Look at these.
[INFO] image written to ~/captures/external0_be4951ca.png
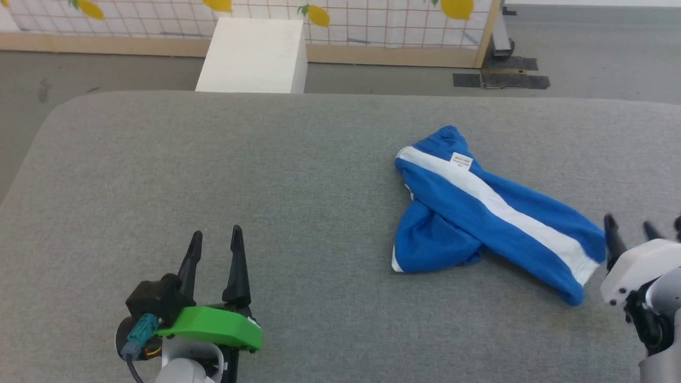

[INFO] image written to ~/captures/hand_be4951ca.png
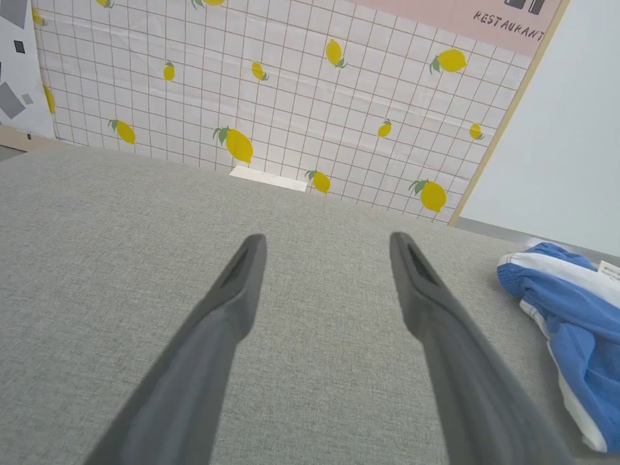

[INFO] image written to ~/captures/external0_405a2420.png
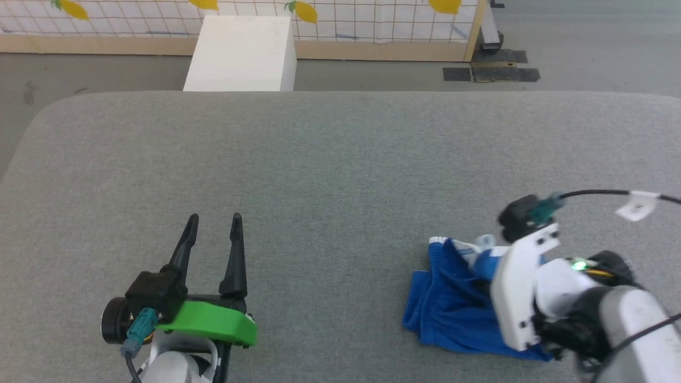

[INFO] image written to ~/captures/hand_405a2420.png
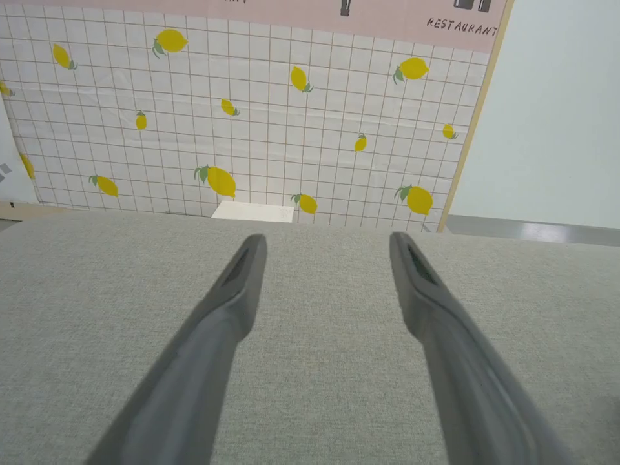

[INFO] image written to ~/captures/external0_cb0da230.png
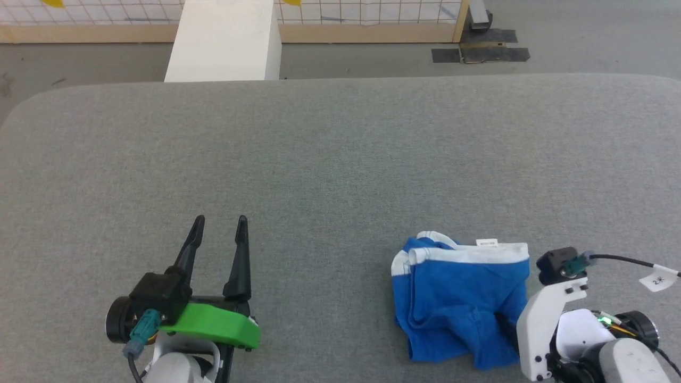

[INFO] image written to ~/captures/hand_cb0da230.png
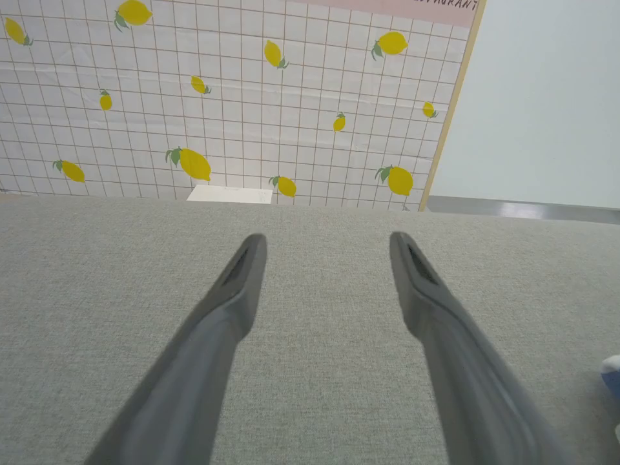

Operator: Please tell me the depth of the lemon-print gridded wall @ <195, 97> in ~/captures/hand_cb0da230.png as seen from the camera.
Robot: Approx. 77.3 cm.
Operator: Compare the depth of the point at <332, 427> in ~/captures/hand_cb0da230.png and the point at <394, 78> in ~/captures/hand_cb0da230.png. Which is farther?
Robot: The point at <394, 78> in ~/captures/hand_cb0da230.png.
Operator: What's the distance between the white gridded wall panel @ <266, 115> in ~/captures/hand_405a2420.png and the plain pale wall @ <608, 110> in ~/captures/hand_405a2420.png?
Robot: Approx. 110.2 cm.
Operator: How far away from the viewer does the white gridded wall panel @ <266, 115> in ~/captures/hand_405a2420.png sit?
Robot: Approx. 81.6 cm.
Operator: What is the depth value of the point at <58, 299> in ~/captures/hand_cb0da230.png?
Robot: Approx. 24.1 cm.
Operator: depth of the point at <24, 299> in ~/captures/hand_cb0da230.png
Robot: Approx. 23.9 cm.
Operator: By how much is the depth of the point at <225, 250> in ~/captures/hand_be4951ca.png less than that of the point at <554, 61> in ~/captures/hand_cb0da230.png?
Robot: 63.4 cm.
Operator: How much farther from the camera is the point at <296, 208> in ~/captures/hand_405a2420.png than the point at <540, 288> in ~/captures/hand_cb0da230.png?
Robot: 65.5 cm.
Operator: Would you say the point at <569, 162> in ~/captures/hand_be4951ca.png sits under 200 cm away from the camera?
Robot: Yes.
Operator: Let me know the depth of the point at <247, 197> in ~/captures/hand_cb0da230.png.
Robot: Approx. 87.8 cm.
